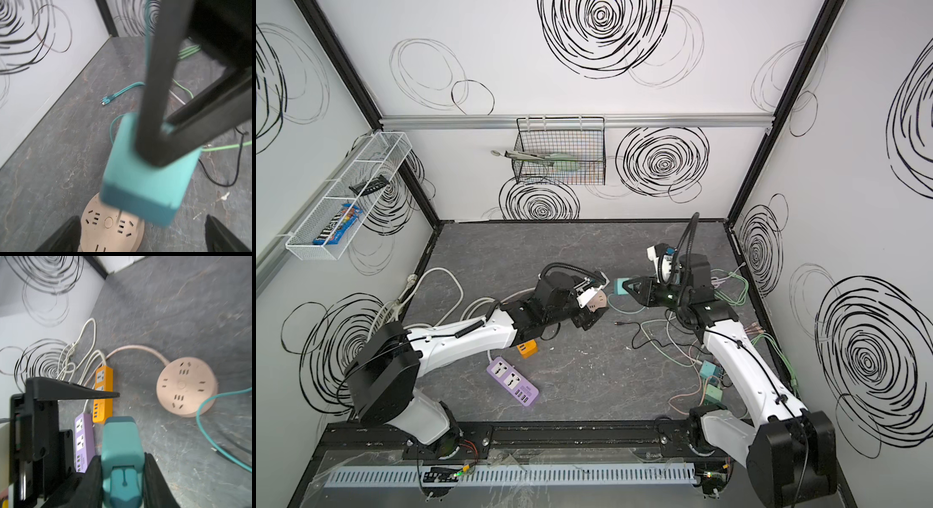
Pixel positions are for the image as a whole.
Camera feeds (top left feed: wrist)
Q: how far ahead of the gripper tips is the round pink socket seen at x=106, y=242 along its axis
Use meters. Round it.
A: Along the gripper's pointing direction, the round pink socket seen at x=106, y=242 lies ahead of the fingertips by 0.07m.
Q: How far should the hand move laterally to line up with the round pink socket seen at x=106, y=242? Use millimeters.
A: Seen from the wrist camera, the round pink socket seen at x=106, y=242 is offset from the fingertips by 51mm to the left.
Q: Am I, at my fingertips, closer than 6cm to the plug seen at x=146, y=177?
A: Yes
